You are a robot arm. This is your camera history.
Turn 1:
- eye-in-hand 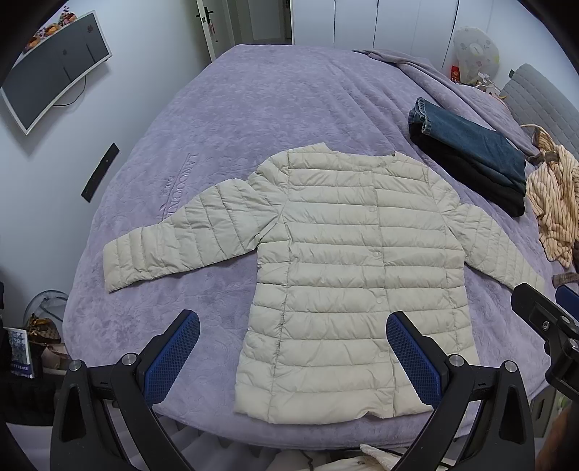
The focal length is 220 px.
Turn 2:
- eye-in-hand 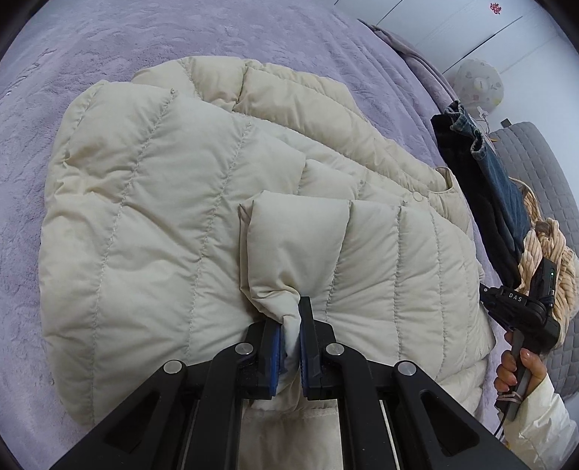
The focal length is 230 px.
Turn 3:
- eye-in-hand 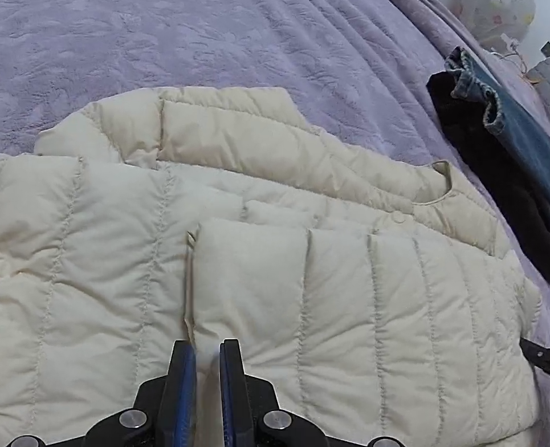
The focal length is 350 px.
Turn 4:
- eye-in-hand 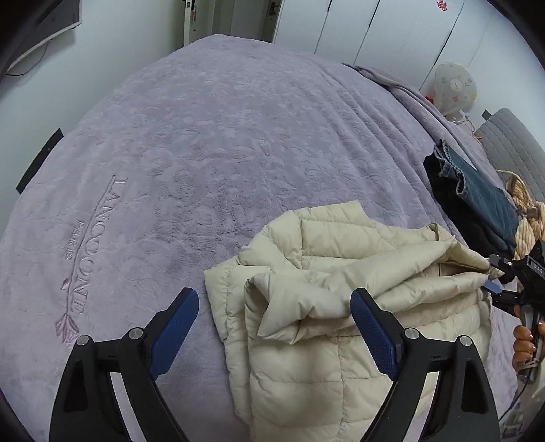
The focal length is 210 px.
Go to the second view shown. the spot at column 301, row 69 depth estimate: 20.9 centimeters
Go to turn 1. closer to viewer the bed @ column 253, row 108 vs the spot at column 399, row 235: the spot at column 399, row 235
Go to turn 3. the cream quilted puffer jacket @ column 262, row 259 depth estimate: 14.9 centimeters
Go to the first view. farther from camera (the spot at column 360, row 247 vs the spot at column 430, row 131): the spot at column 430, row 131
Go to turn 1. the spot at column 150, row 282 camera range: 36.2 centimeters
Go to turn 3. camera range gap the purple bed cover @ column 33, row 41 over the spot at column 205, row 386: 9.2 centimeters
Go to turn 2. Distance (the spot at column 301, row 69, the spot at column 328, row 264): 22.6 centimeters
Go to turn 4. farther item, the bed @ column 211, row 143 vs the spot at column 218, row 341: the bed @ column 211, row 143
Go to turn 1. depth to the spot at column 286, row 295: 32.0 centimeters
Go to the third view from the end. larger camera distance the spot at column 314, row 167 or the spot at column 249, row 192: the spot at column 314, row 167
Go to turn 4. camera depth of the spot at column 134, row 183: 23.1 centimeters
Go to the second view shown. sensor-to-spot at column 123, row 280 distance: 6.2 centimeters
